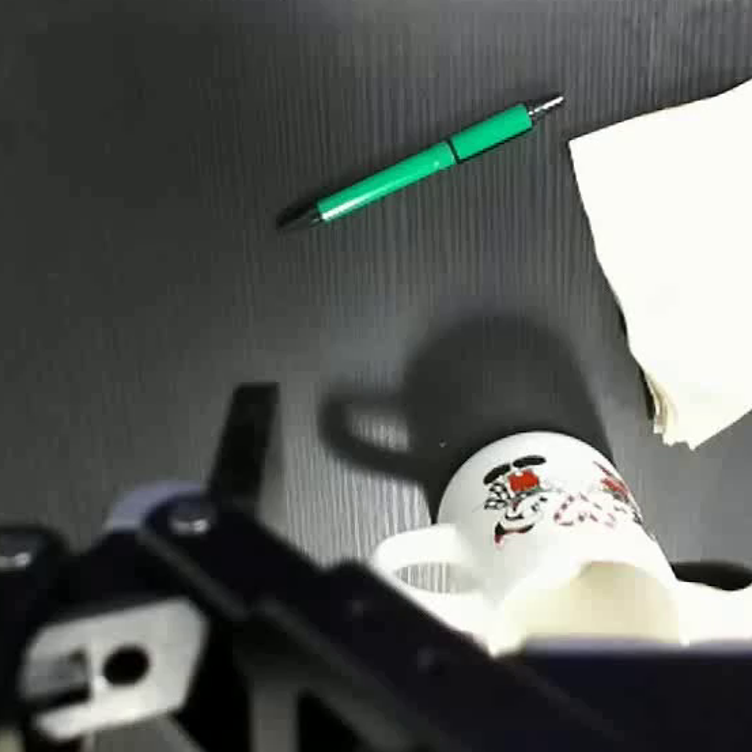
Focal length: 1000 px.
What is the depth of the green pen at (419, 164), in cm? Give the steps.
Physical size ≈ 13.7 cm
Endpoints: (282, 229), (562, 99)
Size in the image = √((562 − 282)² + (229 − 99)²) = 309 px
Distance = focal length × physical size / size in the image = 1000 × 13.7 / 309 = 44.3 cm
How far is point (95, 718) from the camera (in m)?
0.11
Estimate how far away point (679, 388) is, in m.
0.48
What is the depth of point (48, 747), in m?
0.10
